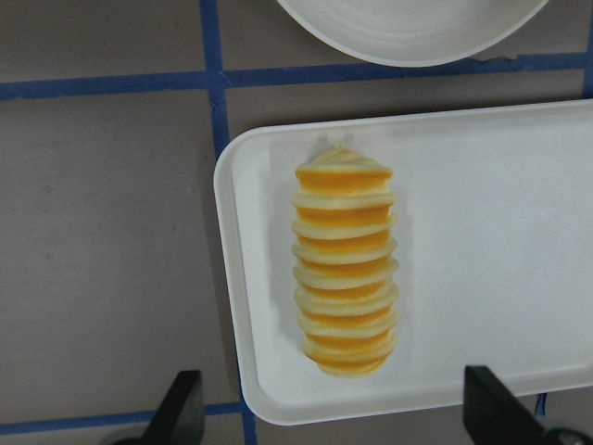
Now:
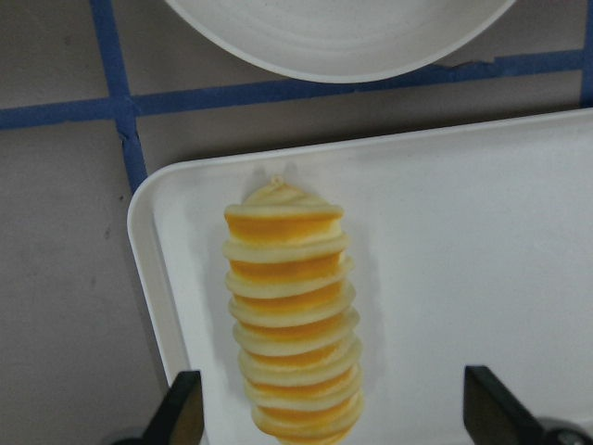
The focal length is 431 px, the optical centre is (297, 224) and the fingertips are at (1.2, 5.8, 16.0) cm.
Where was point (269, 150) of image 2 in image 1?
[334, 120]
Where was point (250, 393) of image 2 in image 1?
[304, 324]
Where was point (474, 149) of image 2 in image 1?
[498, 129]
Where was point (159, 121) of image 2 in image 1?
[245, 93]
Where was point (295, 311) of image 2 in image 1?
[353, 251]
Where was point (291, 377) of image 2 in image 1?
[344, 308]
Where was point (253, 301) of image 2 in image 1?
[318, 242]
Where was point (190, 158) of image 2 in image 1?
[269, 125]
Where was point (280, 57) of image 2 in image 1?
[352, 43]
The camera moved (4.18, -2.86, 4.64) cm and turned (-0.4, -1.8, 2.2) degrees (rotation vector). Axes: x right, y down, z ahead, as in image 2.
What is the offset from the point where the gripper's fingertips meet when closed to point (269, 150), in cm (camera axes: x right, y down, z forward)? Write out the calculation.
Same point in image 1: (334, 120)
Lens distortion: small
Without the rotation = (334, 120) rotated by (0.4, 1.8, -2.2) degrees = (344, 115)
Shift in x = 344 − 269 = 75 px
Pixels from centre = 344 − 297 = 47 px
Depth = (focal length × move right − pixels from centre × move ahead) / shift = (431 × 4.18 − 47 × 4.64) / 75 = (1801.58 − 218.08) / 75 = 1583.5 / 75 = 21.1 cm
Right of the camera = (x − centre x) × depth / focal length = (269 − 297) × 21.1 / 431 = -1.4 cm
Down from the camera = (y − centre y) × depth / focal length = (150 − 224) × 21.1 / 431 = -3.6 cm
Offset = (right, down, depth) − fingertips = (-1.4, -3.6, 21.1) − (1.2, 5.8, 16.0) = (-2.6, -9.4, 5.1) cm
Is that point where the fingertips would close? no
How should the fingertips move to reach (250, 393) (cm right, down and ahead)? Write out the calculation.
Same point in image 1: (304, 324)
Lens distortion: small
Without the rotation = (304, 324) rotated by (0.4, 1.8, -2.2) degrees = (321, 320)
Shift in y = 320 − 393 = -73 px
Pixels from centre = 320 − 224 = 96 px
Depth = (focal length × move down − pixels from centre × move ahead) / shift = (431 × (-2.86) − 96 × 4.64) / (-73) = (-1232.66 − 445.44) / (-73) = -1678.1 / (-73) = 23.0 cm
Right of the camera = (x − centre x) × depth / focal length = (250 − 297) × 23.0 / 431 = -2.5 cm
Down from the camera = (y − centre y) × depth / focal length = (393 − 224) × 23.0 / 431 = 9.0 cm
Offset = (right, down, depth) − fingertips = (-2.5, 9.0, 23.0) − (1.2, 5.8, 16.0) = (-3.7, 3.2, 7.0) cm
Is that point where the fingertips would close? no
